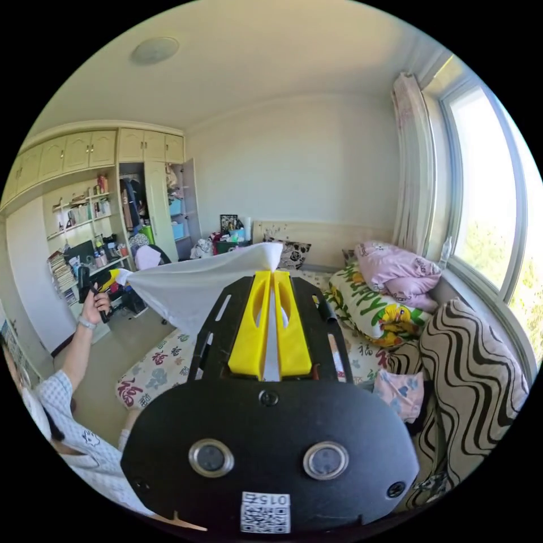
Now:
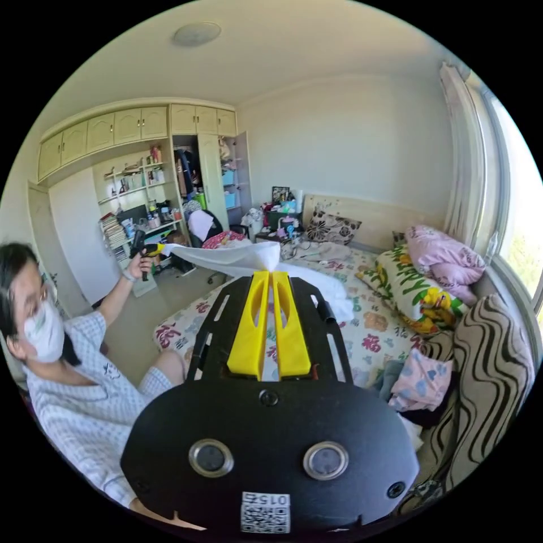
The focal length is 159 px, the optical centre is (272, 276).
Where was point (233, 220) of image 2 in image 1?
[183, 253]
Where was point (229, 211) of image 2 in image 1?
[178, 243]
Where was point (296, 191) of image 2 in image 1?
[244, 218]
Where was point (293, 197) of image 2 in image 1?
[242, 224]
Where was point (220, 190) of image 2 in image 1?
[168, 221]
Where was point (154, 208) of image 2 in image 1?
[101, 244]
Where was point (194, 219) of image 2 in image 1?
[141, 255]
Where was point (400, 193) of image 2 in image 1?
[347, 210]
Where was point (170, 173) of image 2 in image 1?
[116, 205]
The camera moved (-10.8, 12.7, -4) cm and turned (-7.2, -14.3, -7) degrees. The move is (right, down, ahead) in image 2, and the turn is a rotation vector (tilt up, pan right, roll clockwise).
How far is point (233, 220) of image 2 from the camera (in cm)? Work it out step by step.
In image 1: (183, 253)
Lens distortion: too large to triangulate
Estimated depth ~ 300.3 cm
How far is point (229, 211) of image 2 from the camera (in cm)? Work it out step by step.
In image 1: (178, 243)
Lens distortion: too large to triangulate
Estimated depth ~ 295.1 cm
